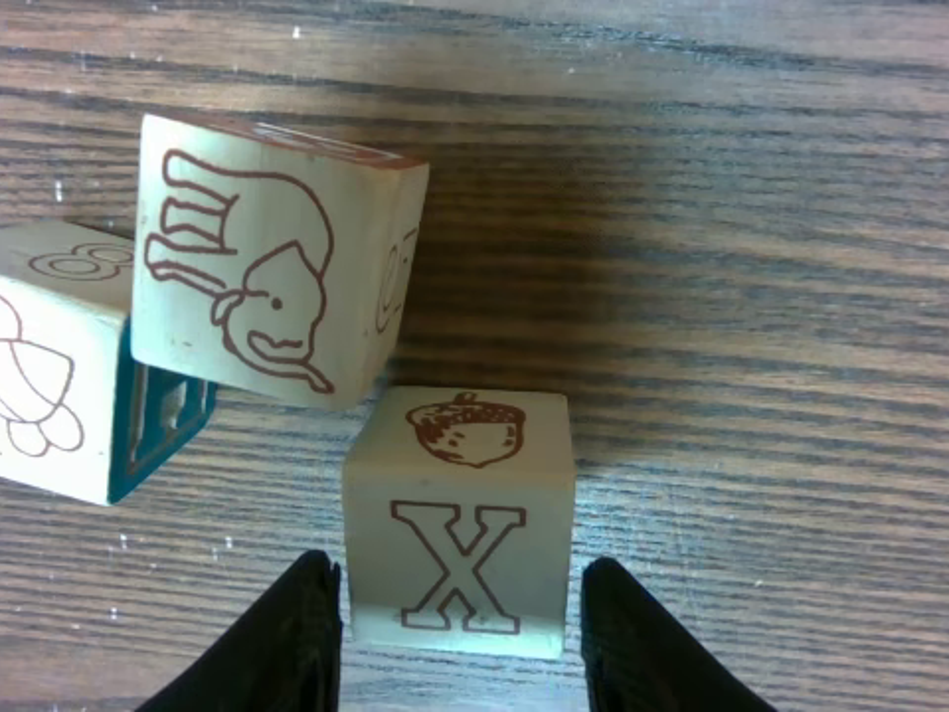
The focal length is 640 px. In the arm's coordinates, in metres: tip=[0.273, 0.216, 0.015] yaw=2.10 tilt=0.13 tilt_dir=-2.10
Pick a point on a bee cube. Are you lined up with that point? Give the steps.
Bee cube: pixel (32, 404)
Going straight down, the gripper lands at: (475, 588)
Gap right in the image ≈ -0.058 m
Gap up in the image ≈ 0.030 m
Image right, in the arm's axes = (cos(yaw), sin(yaw)) = (cos(2.10), sin(2.10)) = (-0.505, 0.863)
Image up, in the arm's axes = (-sin(yaw), cos(yaw)) = (-0.863, -0.505)
Move = gap right × image right + gap up × image up = -0.058 × (-0.505, 0.863) + 0.030 × (-0.863, -0.505) = (0.003, -0.065) m
New position = tip + move = (0.273, 0.216) + (0.003, -0.065) = (0.276, 0.151) m
Distance to move = √(0.003² + (-0.065)²) = 0.065 m
Lined up (within 0.02 m)? 0.065 ≥ 0.02, so no
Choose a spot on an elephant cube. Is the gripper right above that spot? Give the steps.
Elephant cube: pixel (277, 224)
Going straight down, the gripper lands at: (475, 588)
Gap right in the image ≈ -0.022 m
Gap up in the image ≈ 0.054 m
Image right, in the arm's axes = (cos(yaw), sin(yaw)) = (cos(2.10), sin(2.10)) = (-0.505, 0.863)
Image up, in the arm's axes = (-sin(yaw), cos(yaw)) = (-0.863, -0.505)
Move = gap right × image right + gap up × image up = -0.022 × (-0.505, 0.863) + 0.054 × (-0.863, -0.505) = (-0.035, -0.046) m
New position = tip + move = (0.273, 0.216) + (-0.035, -0.046) = (0.238, 0.170) m
Distance to move = √((-0.035)² + (-0.046)²) = 0.058 m
Lined up (within 0.02 m)? 0.058 ≥ 0.02, so no
